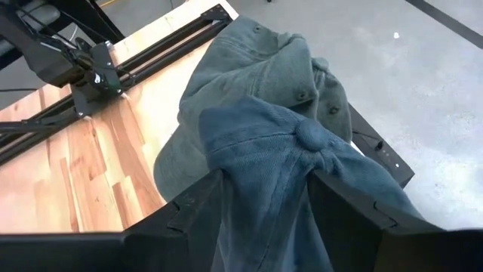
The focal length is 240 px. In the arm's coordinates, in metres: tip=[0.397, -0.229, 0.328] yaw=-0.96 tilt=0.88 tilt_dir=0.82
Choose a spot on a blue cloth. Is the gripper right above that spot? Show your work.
Blue cloth: at (267, 144)
Where the gripper would land: (269, 177)
Offset right in the image ≈ 0.000 m
Offset up in the image ≈ 0.014 m
Image right, in the arm's axes = (cos(yaw), sin(yaw)) = (cos(-0.96), sin(-0.96)) = (0.574, -0.819)
Image up, in the arm's axes = (-sin(yaw), cos(yaw)) = (0.819, 0.574)
Move = offset right * image right + offset up * image up = 0.000 * (0.574, -0.819) + 0.014 * (0.819, 0.574) = (0.011, 0.008) m
New position = tip + move = (0.397, -0.229) + (0.011, 0.008) = (0.408, -0.221) m
Length of the move = sqrt(0.011^2 + 0.008^2) = 0.014 m
Lined up (within 0.02 m)? 0.014 < 0.02, so yes
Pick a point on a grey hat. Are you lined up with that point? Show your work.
Grey hat: at (252, 67)
Where the gripper would land: (269, 177)
Offset right in the image ≈ -0.014 m
Offset up in the image ≈ 0.097 m
Image right, in the arm's axes = (cos(yaw), sin(yaw)) = (cos(-0.96), sin(-0.96)) = (0.574, -0.819)
Image up, in the arm's axes = (-sin(yaw), cos(yaw)) = (0.819, 0.574)
Move = offset right * image right + offset up * image up = -0.014 * (0.574, -0.819) + 0.097 * (0.819, 0.574) = (0.071, 0.067) m
New position = tip + move = (0.397, -0.229) + (0.071, 0.067) = (0.468, -0.162) m
Length of the move = sqrt(0.071^2 + 0.067^2) = 0.098 m
Lined up (within 0.02 m)? 0.098 >= 0.02, so no
